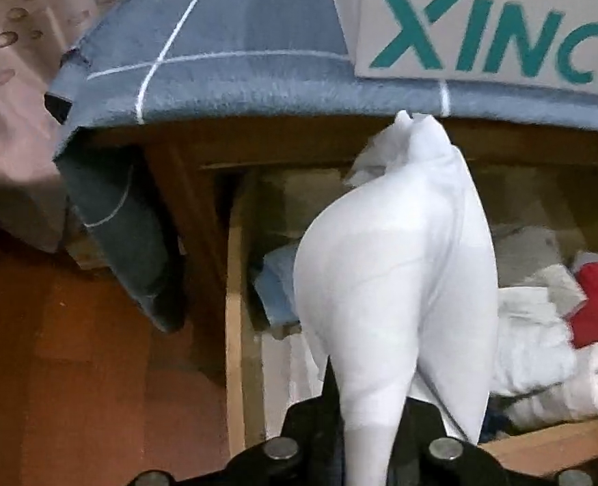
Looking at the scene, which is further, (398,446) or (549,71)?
(549,71)

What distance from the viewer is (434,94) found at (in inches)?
6.58

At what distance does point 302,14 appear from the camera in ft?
0.678

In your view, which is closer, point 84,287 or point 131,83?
point 131,83

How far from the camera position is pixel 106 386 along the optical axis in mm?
610

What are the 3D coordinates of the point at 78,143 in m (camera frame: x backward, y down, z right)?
(-0.193, -0.051, -0.116)

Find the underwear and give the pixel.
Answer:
(402, 273)

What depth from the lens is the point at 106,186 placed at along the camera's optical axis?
0.244 metres

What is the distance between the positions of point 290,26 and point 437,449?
201 mm

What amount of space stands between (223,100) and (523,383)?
0.246 meters

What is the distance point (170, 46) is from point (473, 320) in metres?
0.187

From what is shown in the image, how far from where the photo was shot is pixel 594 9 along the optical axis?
13.3 centimetres

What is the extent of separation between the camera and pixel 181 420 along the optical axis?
0.583m

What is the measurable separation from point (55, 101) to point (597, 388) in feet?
2.037

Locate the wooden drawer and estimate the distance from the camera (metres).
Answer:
[594, 427], 0.206 metres

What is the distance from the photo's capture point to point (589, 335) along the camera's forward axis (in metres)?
0.251

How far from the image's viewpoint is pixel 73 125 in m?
0.168

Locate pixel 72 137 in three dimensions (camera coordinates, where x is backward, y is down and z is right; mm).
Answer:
(-185, -52, -116)

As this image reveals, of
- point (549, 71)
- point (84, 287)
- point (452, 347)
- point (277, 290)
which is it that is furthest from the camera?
point (84, 287)
